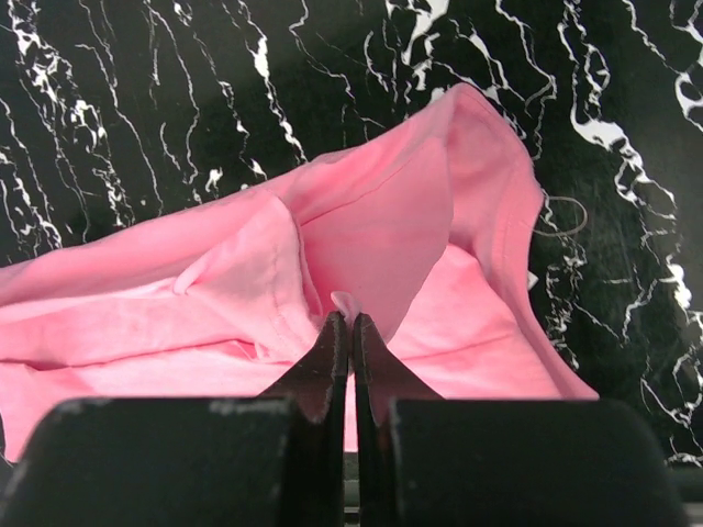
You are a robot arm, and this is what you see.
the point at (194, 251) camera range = 37 centimeters
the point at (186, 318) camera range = 39 centimeters
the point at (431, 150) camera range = 27 centimeters
